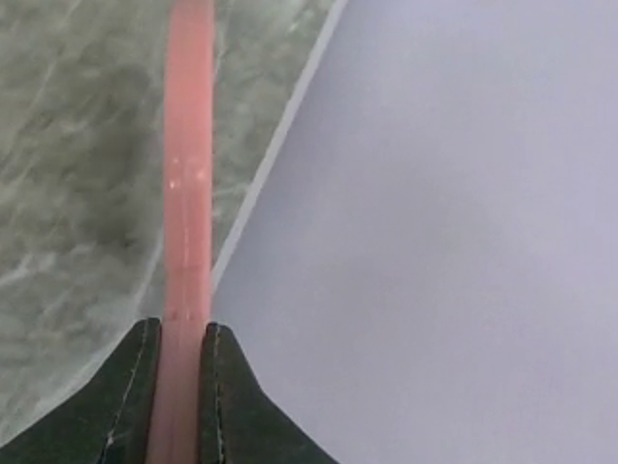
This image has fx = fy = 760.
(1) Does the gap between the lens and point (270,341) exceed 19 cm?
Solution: Yes.
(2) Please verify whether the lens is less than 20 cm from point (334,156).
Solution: No.
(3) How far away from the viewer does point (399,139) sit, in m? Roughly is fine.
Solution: 0.33 m.
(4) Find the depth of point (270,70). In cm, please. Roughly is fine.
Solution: 30 cm.
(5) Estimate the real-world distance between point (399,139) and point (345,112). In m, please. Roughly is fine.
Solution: 0.03 m.
